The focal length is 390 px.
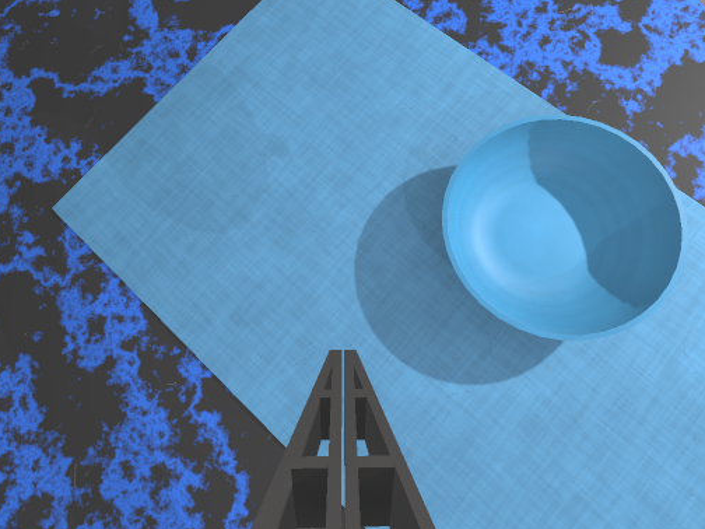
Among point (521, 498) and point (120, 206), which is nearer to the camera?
point (521, 498)

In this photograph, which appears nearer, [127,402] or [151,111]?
[127,402]

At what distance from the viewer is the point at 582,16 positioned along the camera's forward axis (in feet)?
0.932

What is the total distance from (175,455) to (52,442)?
0.084 metres

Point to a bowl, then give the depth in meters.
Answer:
[564, 227], 0.249 meters

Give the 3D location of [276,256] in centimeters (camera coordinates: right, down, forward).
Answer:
(-5.2, -0.5, 26.4)

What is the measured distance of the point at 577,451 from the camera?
0.226 metres

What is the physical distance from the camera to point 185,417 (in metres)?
0.248

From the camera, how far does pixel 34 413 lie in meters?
0.256

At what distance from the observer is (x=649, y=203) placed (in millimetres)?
230

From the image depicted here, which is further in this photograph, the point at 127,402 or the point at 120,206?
the point at 120,206

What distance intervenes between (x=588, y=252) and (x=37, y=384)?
371 millimetres

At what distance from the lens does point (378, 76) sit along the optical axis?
28.5 centimetres

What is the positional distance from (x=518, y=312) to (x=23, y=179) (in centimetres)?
36.4

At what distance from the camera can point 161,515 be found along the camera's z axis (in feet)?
0.780

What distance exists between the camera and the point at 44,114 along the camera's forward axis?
30.3 centimetres

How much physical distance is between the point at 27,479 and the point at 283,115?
0.970 feet

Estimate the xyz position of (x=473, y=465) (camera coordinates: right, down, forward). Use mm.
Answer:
(71, 118, 229)
